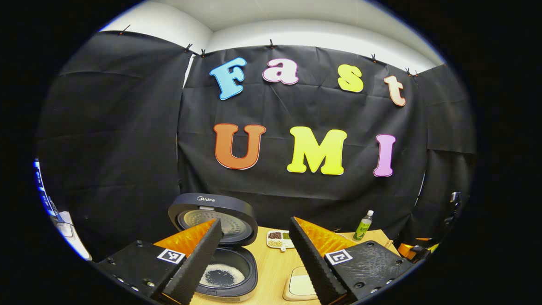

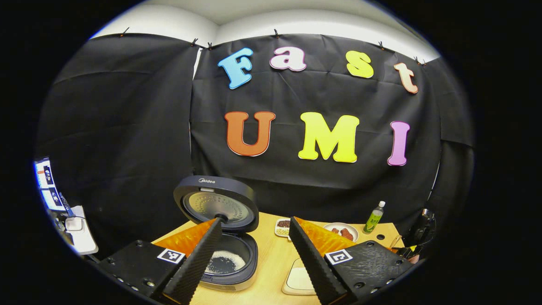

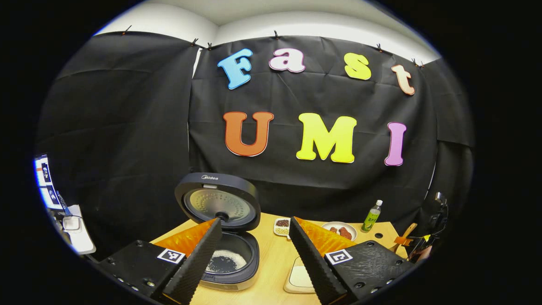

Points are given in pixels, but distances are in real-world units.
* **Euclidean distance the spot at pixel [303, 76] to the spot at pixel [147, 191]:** 1230 mm
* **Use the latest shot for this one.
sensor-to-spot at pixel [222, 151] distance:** 889 mm
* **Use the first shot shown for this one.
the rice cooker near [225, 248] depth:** 350 mm
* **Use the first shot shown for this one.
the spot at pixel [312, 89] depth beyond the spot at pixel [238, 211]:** 529 mm
